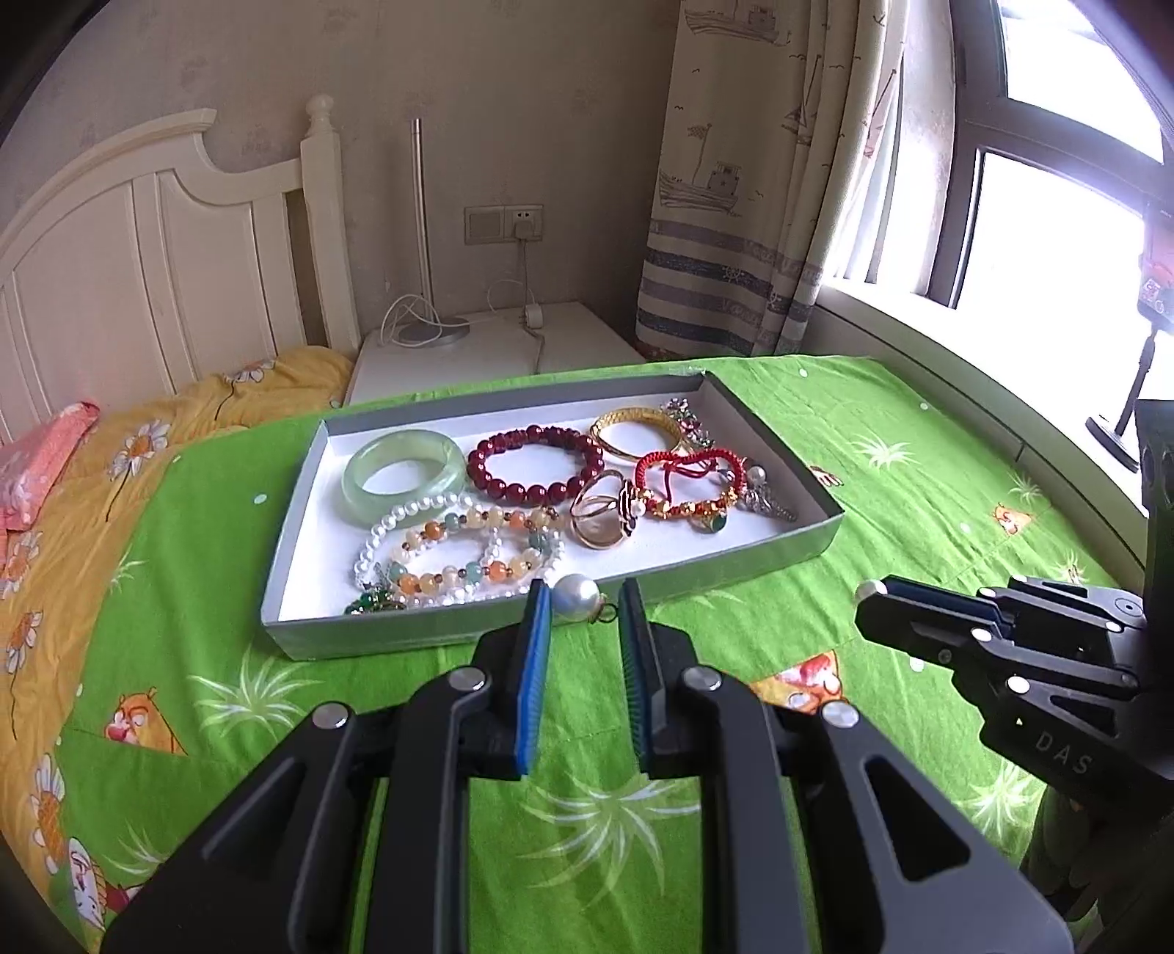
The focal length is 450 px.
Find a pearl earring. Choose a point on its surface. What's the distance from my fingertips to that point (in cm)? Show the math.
Where the fingertips would meet: at (584, 601), depth: about 13.1 cm
Pearl earring: at (577, 596), depth: about 13.3 cm
Forward = object depth - fingertip depth = 13.3 - 13.1 = 0.2 cm
Right of the fingertips: about -0.2 cm
Down from the fingertips: about -0.1 cm
Distance = sqrt(forward^2 + right^2 + down^2) = sqrt(0.2^2 + (-0.2)^2 + (-0.1)^2) = 0.3 cm
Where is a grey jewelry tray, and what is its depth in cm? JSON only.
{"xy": [455, 632], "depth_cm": 18.1}
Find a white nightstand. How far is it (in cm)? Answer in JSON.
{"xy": [485, 345], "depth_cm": 81.6}
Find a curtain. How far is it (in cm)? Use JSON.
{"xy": [742, 183], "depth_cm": 64.0}
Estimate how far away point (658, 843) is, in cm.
12.5
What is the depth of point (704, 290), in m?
0.75
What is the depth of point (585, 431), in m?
0.32
